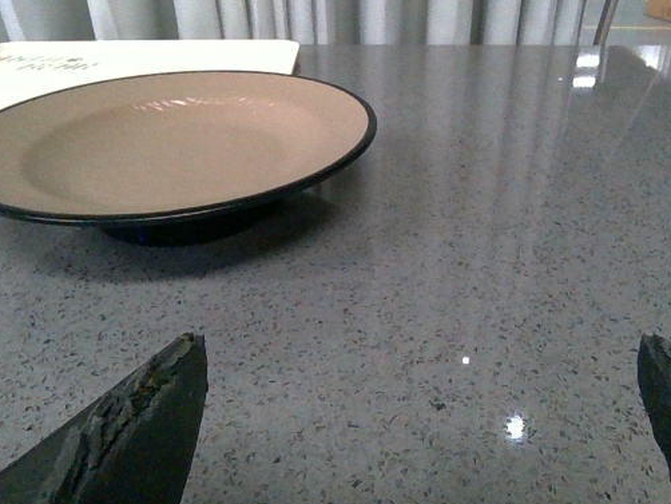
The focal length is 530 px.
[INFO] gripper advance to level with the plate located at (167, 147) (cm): 25.2
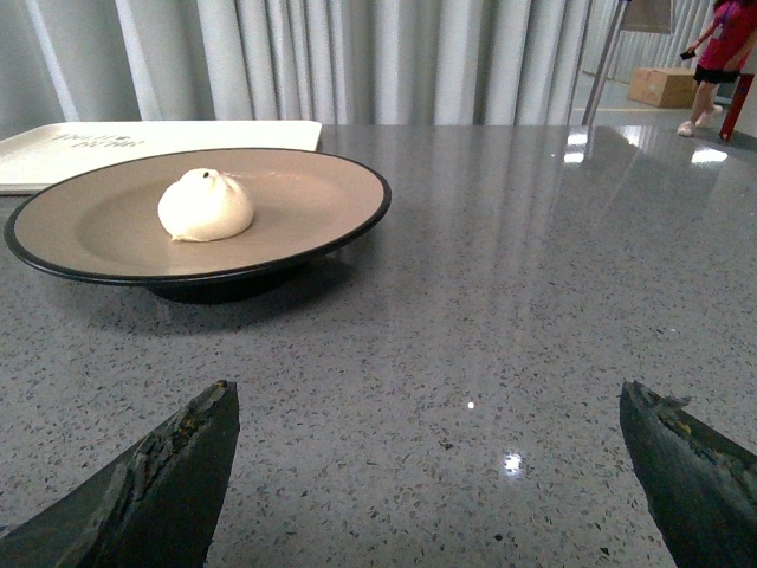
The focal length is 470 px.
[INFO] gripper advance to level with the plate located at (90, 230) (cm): 19.8
